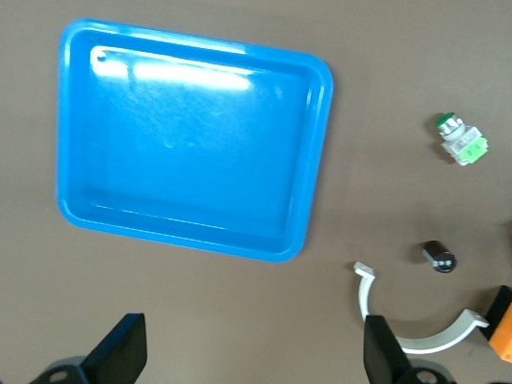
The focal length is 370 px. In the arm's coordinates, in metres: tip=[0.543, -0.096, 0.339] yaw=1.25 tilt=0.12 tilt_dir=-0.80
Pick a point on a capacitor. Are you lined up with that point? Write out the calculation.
Capacitor: pixel (436, 253)
Where the gripper would land: (284, 191)
Offset right in the image ~ 0.192 m
Offset up in the image ~ -0.075 m
Image right, in the arm's axes = (cos(yaw), sin(yaw)) = (cos(1.25), sin(1.25)) = (0.315, 0.949)
Image up, in the arm's axes = (-sin(yaw), cos(yaw)) = (-0.949, 0.315)
Move = offset right * image right + offset up * image up = 0.192 * (0.315, 0.949) + (-0.075) * (-0.949, 0.315) = (0.132, 0.159) m
Target = tip + move = (0.543, -0.096) + (0.132, 0.159) = (0.675, 0.063) m
Distance to move = sqrt(0.132**2 + 0.159**2) = 0.207 m
Lined up (within 0.02 m)? 0.207 >= 0.02, so no
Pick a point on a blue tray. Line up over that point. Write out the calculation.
Blue tray: pixel (192, 136)
Where the gripper would land: (284, 191)
Offset right in the image ~ -0.118 m
Offset up in the image ~ 0.077 m
Image right, in the arm's axes = (cos(yaw), sin(yaw)) = (cos(1.25), sin(1.25)) = (0.315, 0.949)
Image up, in the arm's axes = (-sin(yaw), cos(yaw)) = (-0.949, 0.315)
Move = offset right * image right + offset up * image up = -0.118 * (0.315, 0.949) + 0.077 * (-0.949, 0.315) = (-0.110, -0.088) m
Target = tip + move = (0.543, -0.096) + (-0.110, -0.088) = (0.433, -0.184) m
Distance to move = sqrt((-0.110)**2 + (-0.088)**2) = 0.141 m
Lined up already (within 0.02 m)? 0.141 >= 0.02, so no
